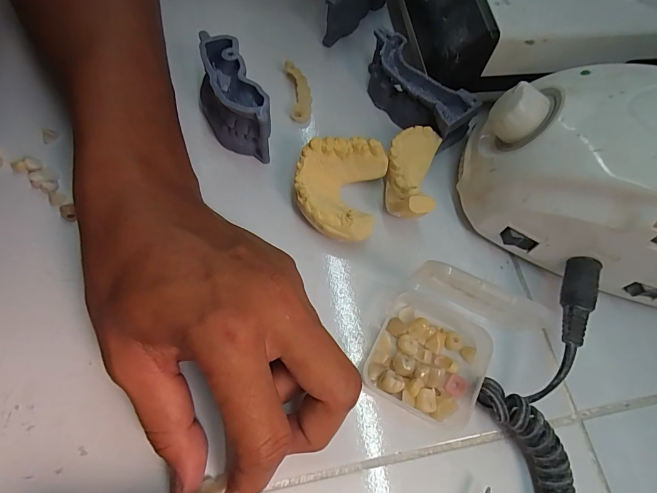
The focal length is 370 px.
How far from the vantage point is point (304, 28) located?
29.1 cm

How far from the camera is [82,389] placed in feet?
0.62

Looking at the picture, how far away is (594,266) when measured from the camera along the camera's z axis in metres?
0.20

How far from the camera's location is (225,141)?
241 mm

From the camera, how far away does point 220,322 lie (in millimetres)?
137

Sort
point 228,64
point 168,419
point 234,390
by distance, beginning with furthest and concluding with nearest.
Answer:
point 228,64, point 168,419, point 234,390

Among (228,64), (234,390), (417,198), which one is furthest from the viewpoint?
(228,64)

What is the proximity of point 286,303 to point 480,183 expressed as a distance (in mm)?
132

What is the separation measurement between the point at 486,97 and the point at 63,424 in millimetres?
307

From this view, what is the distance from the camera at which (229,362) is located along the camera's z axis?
0.447 ft

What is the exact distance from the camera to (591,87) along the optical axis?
187mm

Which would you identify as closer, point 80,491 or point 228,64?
point 80,491

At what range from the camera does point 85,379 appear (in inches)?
7.50

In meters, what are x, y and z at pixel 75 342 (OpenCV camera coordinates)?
(-0.134, 0.051, 0.197)

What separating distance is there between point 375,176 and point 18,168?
0.722ft

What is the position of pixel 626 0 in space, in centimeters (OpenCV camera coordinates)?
(17.8, -14.8, 22.3)

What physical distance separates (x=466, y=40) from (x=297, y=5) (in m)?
0.15

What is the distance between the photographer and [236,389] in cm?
13.7

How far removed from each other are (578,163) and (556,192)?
0.01 meters

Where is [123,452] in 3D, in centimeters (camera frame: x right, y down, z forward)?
(-9.9, 9.9, 18.0)

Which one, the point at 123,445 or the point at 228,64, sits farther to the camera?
the point at 228,64

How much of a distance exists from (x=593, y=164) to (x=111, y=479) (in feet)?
0.88
